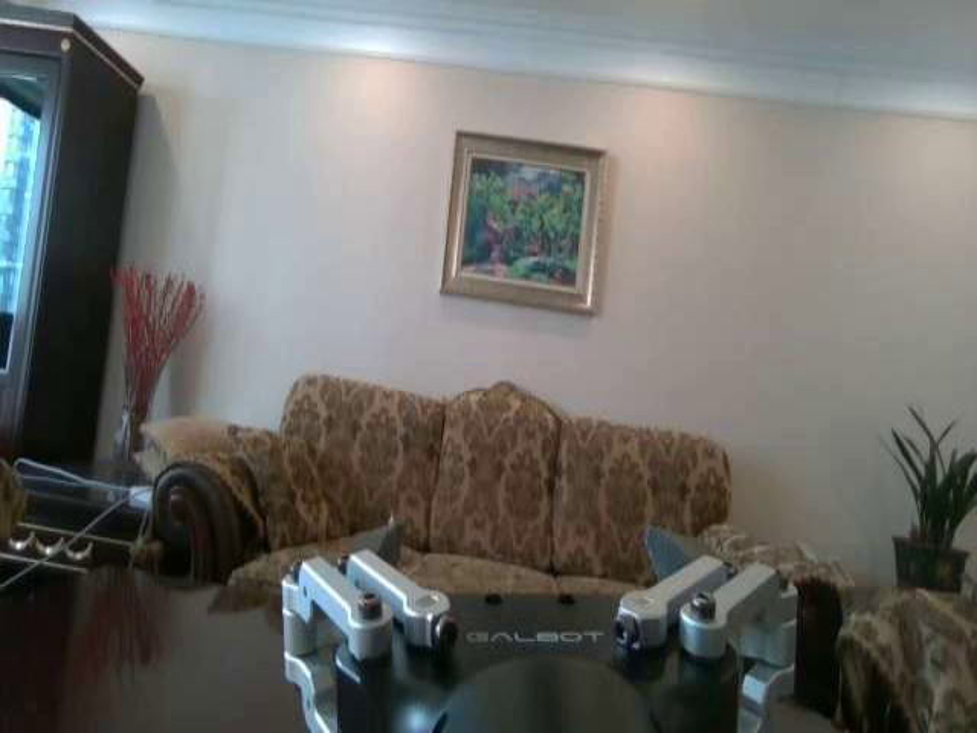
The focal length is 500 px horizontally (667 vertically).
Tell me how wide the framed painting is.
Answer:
about 78 centimetres
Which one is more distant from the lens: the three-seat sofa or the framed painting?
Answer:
the framed painting
